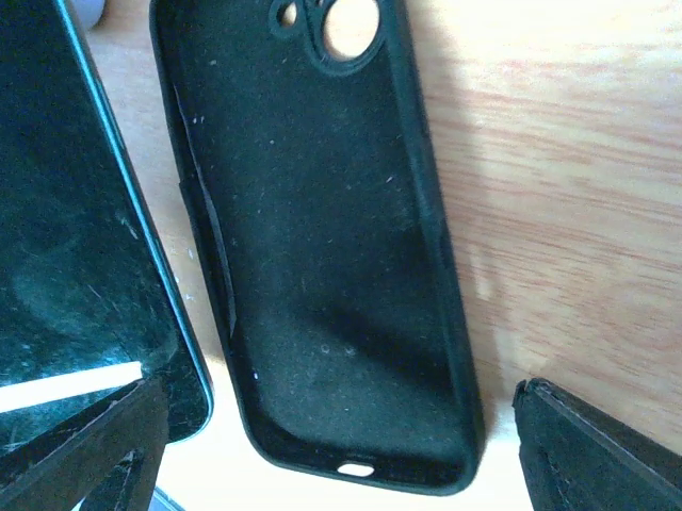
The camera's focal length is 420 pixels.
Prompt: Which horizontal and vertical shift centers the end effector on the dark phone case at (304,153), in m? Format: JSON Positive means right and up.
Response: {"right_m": -0.010, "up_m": 0.047}

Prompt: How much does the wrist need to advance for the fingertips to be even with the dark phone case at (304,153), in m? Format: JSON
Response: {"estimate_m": 0.043}

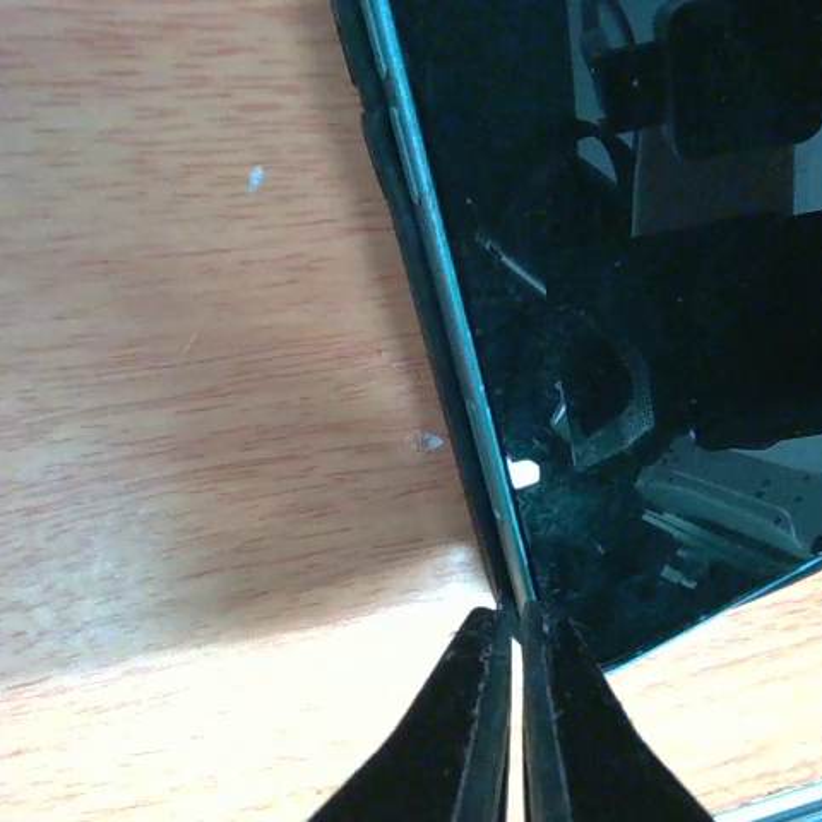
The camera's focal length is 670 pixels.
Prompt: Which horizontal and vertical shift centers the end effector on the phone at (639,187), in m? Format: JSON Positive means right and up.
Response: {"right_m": 0.017, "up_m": 0.058}

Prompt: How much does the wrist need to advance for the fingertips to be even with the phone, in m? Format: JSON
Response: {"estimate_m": 0.028}

